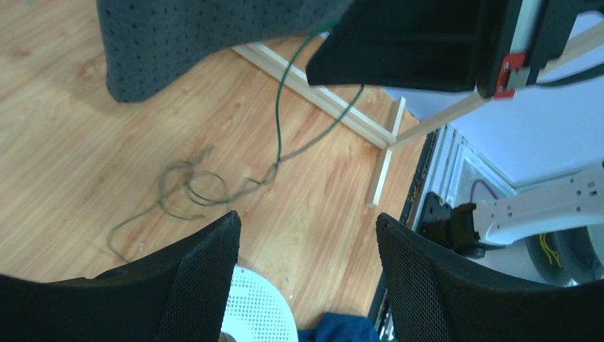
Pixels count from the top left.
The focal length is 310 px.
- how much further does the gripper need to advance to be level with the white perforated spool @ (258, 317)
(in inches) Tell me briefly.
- 0.8 inches ahead.
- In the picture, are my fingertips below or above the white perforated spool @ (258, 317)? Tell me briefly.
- The fingertips appear above the white perforated spool @ (258, 317) in the picture.
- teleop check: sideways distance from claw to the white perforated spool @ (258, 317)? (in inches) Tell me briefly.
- About 2.3 inches left.
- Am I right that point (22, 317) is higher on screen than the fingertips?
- No.
